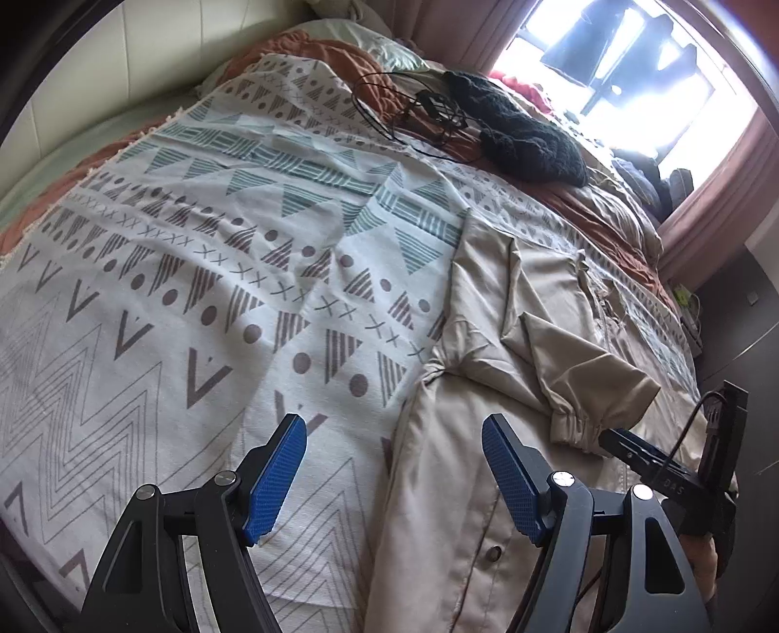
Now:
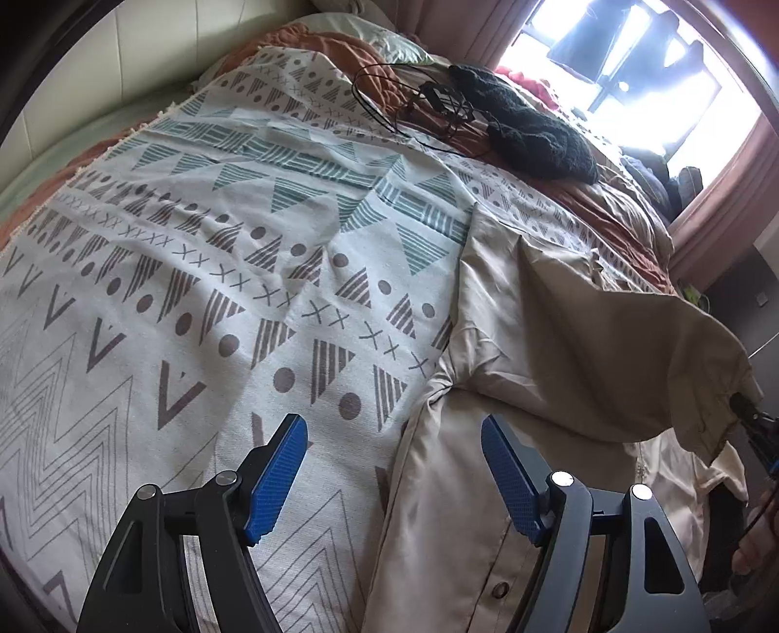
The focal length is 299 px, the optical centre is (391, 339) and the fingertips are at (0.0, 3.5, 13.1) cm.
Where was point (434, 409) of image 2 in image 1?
[429, 389]
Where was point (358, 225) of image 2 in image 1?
[360, 229]
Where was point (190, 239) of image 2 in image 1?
[209, 240]
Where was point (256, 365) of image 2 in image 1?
[278, 350]
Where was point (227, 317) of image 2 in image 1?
[249, 309]
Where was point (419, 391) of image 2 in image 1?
[416, 374]
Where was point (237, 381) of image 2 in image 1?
[261, 363]
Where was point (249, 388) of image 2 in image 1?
[272, 370]
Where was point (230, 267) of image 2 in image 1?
[248, 265]
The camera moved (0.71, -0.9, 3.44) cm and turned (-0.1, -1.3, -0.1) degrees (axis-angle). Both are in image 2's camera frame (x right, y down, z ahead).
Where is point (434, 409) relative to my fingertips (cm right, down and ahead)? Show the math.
Same point in image 1: (429, 389)
Lens distortion: too large to triangulate
Depth ≈ 19.9 cm
Right of the camera ≈ 3.0 cm
Down from the camera ≈ 4.8 cm
Offset = (right, down, depth) - fingertips = (3.0, 4.8, 19.9) - (0.0, 3.5, 13.1) = (3.0, 1.3, 6.8) cm
Between the fingers? no
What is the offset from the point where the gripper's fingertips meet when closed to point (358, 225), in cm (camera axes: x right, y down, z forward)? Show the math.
Same point in image 1: (360, 229)
Lens distortion: small
With the camera's turn undone = (360, 229) rotated by (0.1, 1.3, 0.1) degrees = (367, 229)
Parallax in x = 367 - 358 = 9 px, too small to triangulate
Depth ≈ 29.5 cm
Right of the camera ≈ -3.5 cm
Down from the camera ≈ -11.9 cm
Offset = (right, down, depth) - fingertips = (-3.5, -11.9, 29.5) - (0.0, 3.5, 13.1) = (-3.5, -15.4, 16.4) cm
Between the fingers? no
